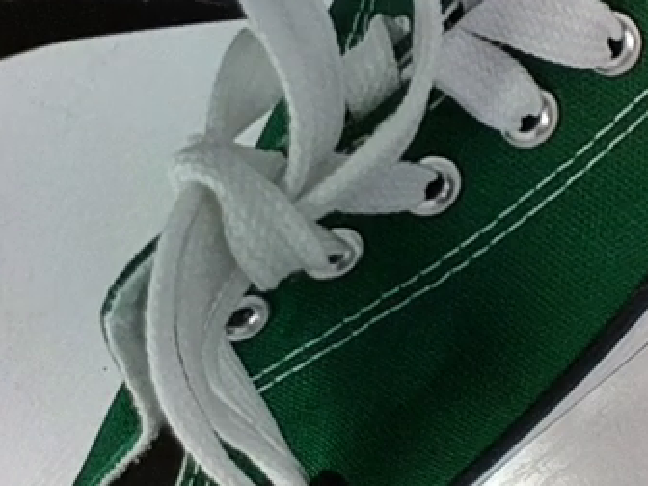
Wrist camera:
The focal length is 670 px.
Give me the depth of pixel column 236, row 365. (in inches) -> 3.2in
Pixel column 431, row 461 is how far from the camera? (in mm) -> 111mm
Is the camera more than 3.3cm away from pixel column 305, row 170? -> yes
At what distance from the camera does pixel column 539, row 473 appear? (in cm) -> 13.1cm
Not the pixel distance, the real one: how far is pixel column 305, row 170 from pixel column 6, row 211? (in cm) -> 21.5cm
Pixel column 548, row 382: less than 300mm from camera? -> yes
